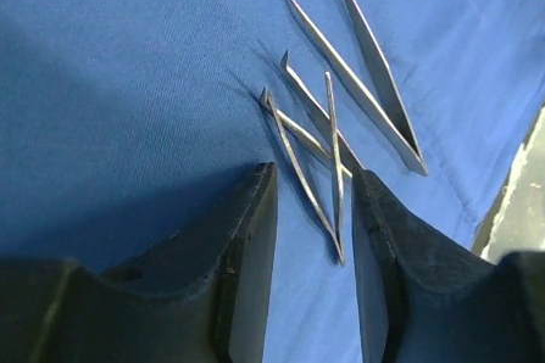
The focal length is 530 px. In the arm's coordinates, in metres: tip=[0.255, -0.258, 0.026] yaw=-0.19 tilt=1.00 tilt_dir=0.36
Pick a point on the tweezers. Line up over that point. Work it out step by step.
Tweezers: at (387, 112)
Where the gripper would land: (282, 164)
Offset right in the image ~ 0.062 m
Offset up in the image ~ -0.005 m, ignoring height (the point only appears above the landing spot because of the viewpoint)
Image right, in the arm's axes = (cos(yaw), sin(yaw)) = (cos(-0.19), sin(-0.19)) = (0.982, -0.189)
Image up, in the arm's axes = (-sin(yaw), cos(yaw)) = (0.189, 0.982)
Move = offset right * image right + offset up * image up = 0.062 * (0.982, -0.189) + (-0.005) * (0.189, 0.982) = (0.060, -0.017) m
New position = tip + move = (0.255, -0.258) + (0.060, -0.017) = (0.315, -0.275) m
Distance to move = sqrt(0.060**2 + (-0.017)**2) = 0.062 m
Already lined up (within 0.02 m)? 0.062 >= 0.02, so no
